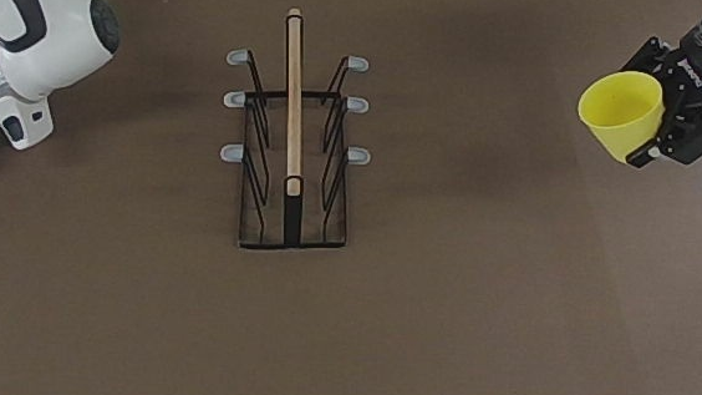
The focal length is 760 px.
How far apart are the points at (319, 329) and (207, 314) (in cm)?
13.1
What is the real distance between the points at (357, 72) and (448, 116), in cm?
14.2
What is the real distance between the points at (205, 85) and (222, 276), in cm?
28.5
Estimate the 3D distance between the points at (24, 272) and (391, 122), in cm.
50.9
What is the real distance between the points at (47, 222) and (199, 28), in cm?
36.3
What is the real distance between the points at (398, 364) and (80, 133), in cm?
50.8
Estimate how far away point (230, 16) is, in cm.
116.2
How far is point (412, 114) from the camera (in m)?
1.063
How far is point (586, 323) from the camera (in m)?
0.894
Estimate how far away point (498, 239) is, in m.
0.953
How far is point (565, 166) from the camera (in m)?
1.015
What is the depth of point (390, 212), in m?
0.973
